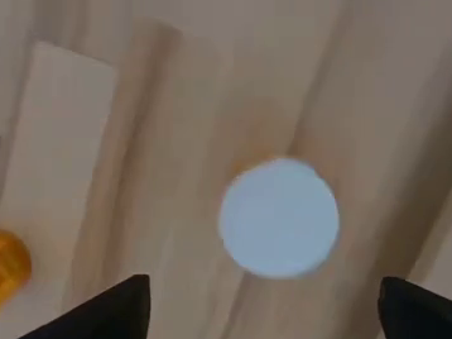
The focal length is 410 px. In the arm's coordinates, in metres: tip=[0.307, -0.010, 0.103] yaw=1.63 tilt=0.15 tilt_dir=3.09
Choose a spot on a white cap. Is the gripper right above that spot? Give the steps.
White cap: at (279, 216)
Going straight down, the gripper lands at: (260, 251)
Gap right in the picture ≈ 0.007 m
Gap up in the picture ≈ 0.014 m
Picture right, in the arm's axes = (cos(yaw), sin(yaw)) = (cos(1.63), sin(1.63)) = (-0.059, 0.998)
Picture up, in the arm's axes = (-sin(yaw), cos(yaw)) = (-0.998, -0.059)
Move = gap right · picture right + gap up · picture up = 0.007 · (-0.059, 0.998) + 0.014 · (-0.998, -0.059) = (-0.014, 0.006) m
Target = tip + move = (0.307, -0.010) + (-0.014, 0.006) = (0.293, -0.004) m
Length of the move = √((-0.014)² + 0.006²) = 0.015 m
Lined up (within 0.02 m)? 0.015 < 0.02, so yes
